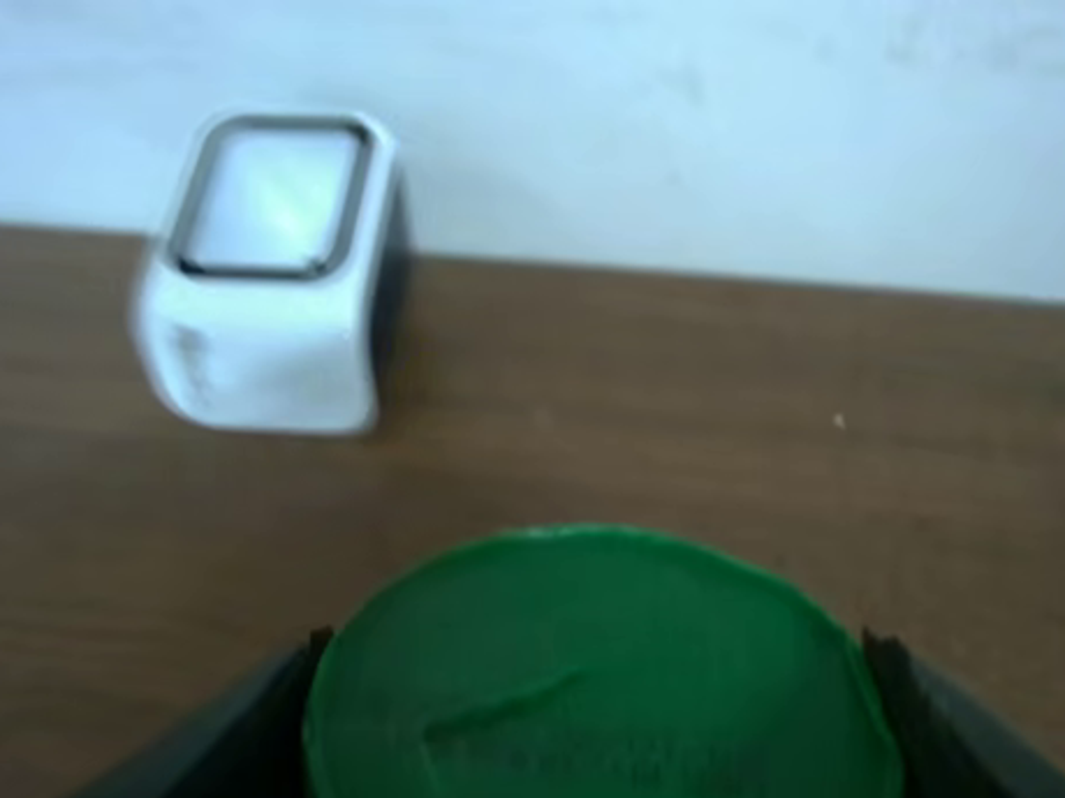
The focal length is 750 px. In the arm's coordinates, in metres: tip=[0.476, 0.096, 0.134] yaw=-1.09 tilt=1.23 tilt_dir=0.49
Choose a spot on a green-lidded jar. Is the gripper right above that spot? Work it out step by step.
Green-lidded jar: at (589, 681)
Where the gripper would land: (577, 689)
Offset right in the picture ≈ 0.001 m
Offset up in the picture ≈ -0.006 m
Picture right, in the arm's axes = (cos(yaw), sin(yaw)) = (cos(-1.09), sin(-1.09)) = (0.462, -0.887)
Picture up, in the arm's axes = (-sin(yaw), cos(yaw)) = (0.887, 0.462)
Move = offset right × picture right + offset up × picture up = 0.001 × (0.462, -0.887) + (-0.006) × (0.887, 0.462) = (-0.005, -0.004) m
Target = tip + move = (0.476, 0.096) + (-0.005, -0.004) = (0.471, 0.092) m
Length of the move = √((-0.005)² + (-0.004)²) = 0.006 m
Lined up (within 0.02 m)? 0.006 < 0.02, so yes
